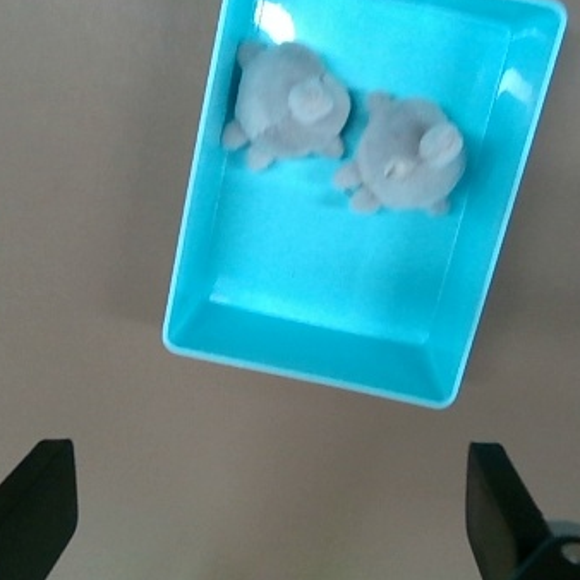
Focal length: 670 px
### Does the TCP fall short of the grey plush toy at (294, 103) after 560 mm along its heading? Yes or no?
No

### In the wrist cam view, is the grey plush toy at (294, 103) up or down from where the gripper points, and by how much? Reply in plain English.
Moving 127 mm up aligns it.

